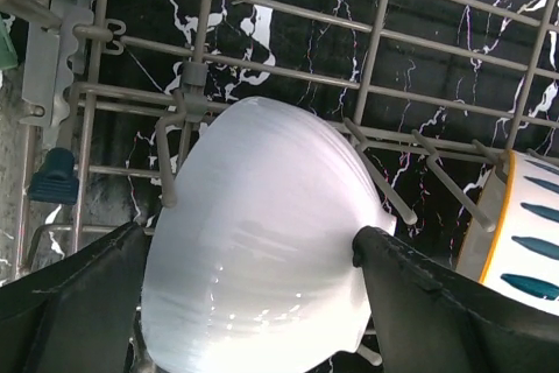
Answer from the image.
<question>Identify whether the striped bowl located at x=544, y=258 is left or right of the gripper in the image. Answer in a sentence.</question>
<answer>The side of the gripper that the striped bowl located at x=544, y=258 is on is the right.</answer>
<question>what's the forward distance to the striped bowl located at x=544, y=258 from the fingertips along the tool axis
Answer in a sentence.</question>
<answer>The along-axis distance from the fingertips to the striped bowl located at x=544, y=258 works out to 1.0 cm.</answer>
